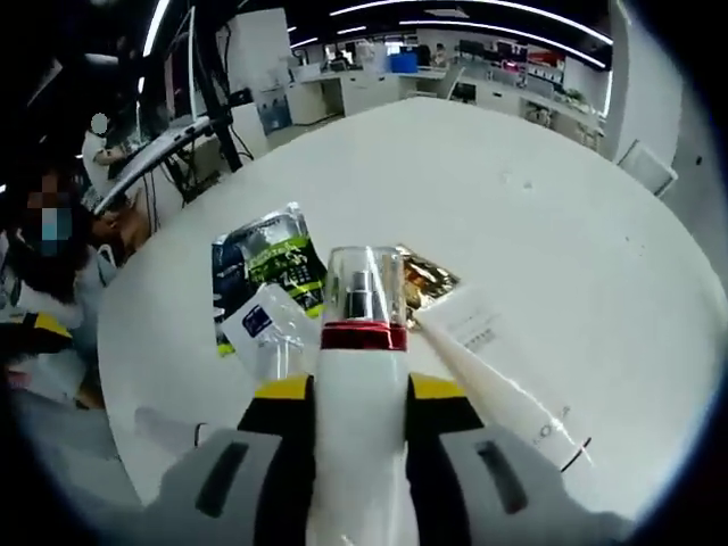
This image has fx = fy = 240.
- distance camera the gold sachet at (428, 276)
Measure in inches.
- 8 in.
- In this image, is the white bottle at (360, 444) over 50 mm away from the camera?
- yes
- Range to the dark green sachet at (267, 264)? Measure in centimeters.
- The depth is 22 cm.
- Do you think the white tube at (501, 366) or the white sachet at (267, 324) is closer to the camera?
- The white tube is the nearer one.
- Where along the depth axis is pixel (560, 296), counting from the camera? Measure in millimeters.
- I'd estimate 160 mm.
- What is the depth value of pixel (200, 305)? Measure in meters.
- Roughly 0.20 m.
